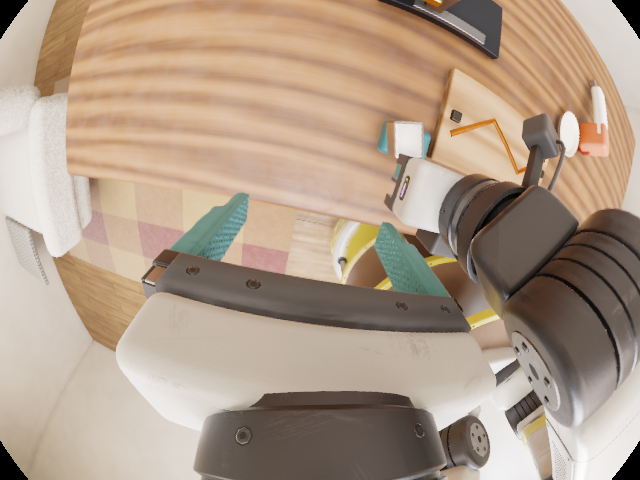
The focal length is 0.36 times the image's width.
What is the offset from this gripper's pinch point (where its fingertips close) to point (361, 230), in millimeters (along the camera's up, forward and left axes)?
(27, 836, -193)

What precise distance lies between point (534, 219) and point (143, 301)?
2.220 meters

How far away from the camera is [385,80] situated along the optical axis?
0.866ft

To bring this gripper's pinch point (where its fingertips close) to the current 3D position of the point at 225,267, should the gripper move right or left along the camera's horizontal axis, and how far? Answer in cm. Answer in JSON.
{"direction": "left", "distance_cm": 2.7}

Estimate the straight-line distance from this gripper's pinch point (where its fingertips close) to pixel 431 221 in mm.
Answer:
91

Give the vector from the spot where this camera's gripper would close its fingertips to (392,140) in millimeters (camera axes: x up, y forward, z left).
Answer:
(106, 67, -94)

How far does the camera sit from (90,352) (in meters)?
1.766

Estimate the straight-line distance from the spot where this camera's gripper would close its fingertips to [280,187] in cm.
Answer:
17.5

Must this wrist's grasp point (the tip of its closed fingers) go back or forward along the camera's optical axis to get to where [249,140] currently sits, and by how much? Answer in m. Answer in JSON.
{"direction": "forward", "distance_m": 0.117}

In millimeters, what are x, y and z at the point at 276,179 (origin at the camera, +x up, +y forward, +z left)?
(92, 332, 66)

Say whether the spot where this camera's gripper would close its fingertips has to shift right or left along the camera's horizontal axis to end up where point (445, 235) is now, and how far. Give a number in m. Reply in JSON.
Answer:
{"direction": "right", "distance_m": 0.091}

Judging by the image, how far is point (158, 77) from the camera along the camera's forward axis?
0.235 meters

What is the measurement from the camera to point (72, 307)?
5.245 feet

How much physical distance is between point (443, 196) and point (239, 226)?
147 mm

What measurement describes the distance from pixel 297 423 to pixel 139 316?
46mm

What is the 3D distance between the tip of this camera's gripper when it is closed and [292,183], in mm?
170

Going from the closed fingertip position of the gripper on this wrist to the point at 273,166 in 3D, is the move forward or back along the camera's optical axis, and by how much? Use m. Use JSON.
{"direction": "forward", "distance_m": 0.138}

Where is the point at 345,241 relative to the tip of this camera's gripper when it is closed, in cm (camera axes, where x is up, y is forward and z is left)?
(-2.3, 86.2, -12.2)

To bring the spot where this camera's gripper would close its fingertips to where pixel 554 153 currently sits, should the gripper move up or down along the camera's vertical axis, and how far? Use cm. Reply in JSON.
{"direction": "up", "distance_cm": 4.0}

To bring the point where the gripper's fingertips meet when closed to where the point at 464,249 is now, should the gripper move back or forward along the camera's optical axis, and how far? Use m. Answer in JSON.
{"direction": "back", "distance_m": 0.073}
